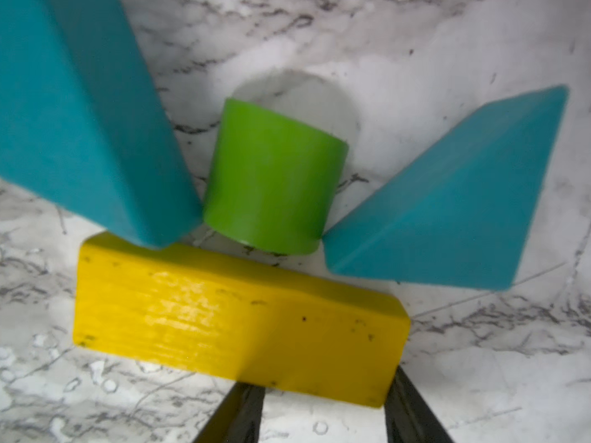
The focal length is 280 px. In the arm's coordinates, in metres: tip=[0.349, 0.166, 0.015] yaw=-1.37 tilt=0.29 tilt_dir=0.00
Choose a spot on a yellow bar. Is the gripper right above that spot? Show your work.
Yellow bar: pixel (229, 320)
Where the gripper would land: (327, 385)
Gap right in the image: about -0.028 m
Gap up in the image: about 0.028 m
Image right, in the arm's axes = (cos(yaw), sin(yaw)) = (cos(-1.37), sin(-1.37)) = (0.199, -0.980)
Image up, in the arm's axes = (-sin(yaw), cos(yaw)) = (0.980, 0.199)
Move = gap right * image right + gap up * image up = -0.028 * (0.199, -0.980) + 0.028 * (0.980, 0.199) = (0.022, 0.033) m
New position = tip + move = (0.349, 0.166) + (0.022, 0.033) = (0.371, 0.199) m
Length of the move = sqrt(0.022^2 + 0.033^2) = 0.040 m
Lined up (within 0.02 m)? 0.040 >= 0.02, so no
